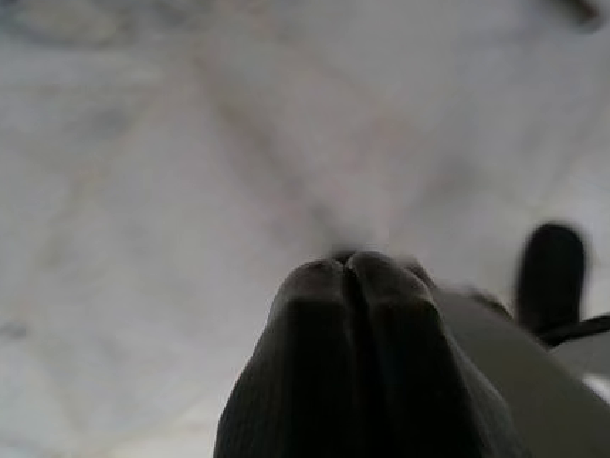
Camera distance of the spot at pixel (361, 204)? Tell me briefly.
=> Its depth is about 64.2 centimetres.
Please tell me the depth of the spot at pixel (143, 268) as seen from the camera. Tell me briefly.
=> 64.7 centimetres or so.
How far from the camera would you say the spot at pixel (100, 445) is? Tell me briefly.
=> It's 65.6 centimetres away.
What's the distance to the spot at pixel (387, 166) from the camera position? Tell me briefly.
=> Approximately 64.0 centimetres.
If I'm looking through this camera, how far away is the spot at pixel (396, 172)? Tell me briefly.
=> It's roughly 64.0 centimetres from the lens.
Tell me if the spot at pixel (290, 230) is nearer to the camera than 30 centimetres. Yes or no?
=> No
